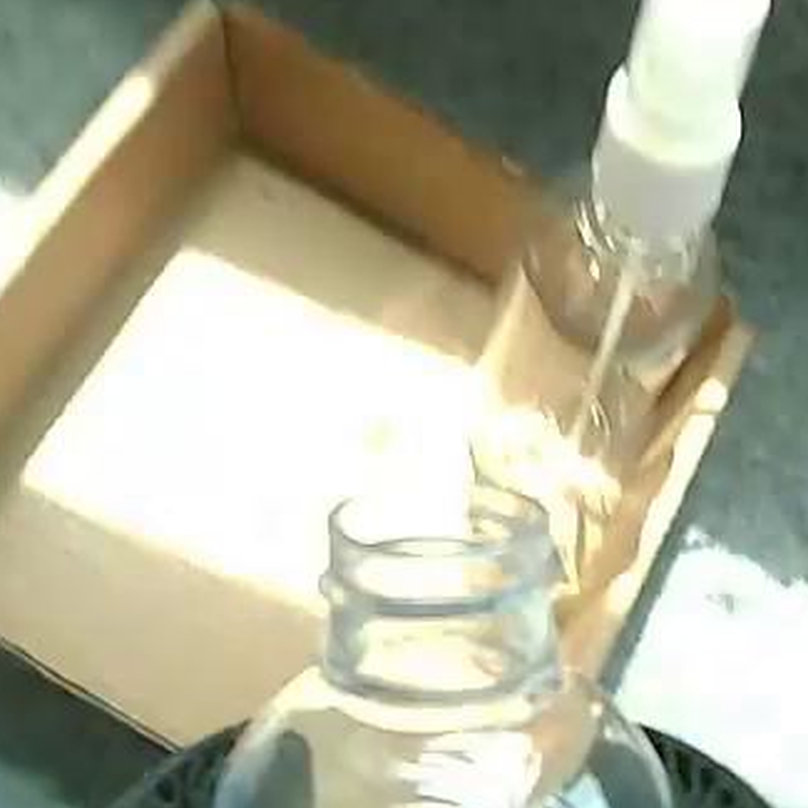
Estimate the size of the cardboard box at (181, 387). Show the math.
True size: about 15.9 cm
Edges: (19, 653), (369, 83)
Size in the image = sqrt((369 - 19)^2 + (653 - 83)^2) = 669 px
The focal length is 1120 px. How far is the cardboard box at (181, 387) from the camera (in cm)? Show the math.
Distance from the camera = focal length * true size / size in the image = 1120 * 15.9 / 669 = 26.6 cm
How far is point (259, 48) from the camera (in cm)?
27.5
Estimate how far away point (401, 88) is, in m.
0.324
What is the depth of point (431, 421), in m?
0.293
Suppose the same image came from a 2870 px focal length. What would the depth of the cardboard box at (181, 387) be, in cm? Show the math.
Distance from the camera = focal length * true size / size in the image = 2870 * 15.9 / 669 = 68.2 cm
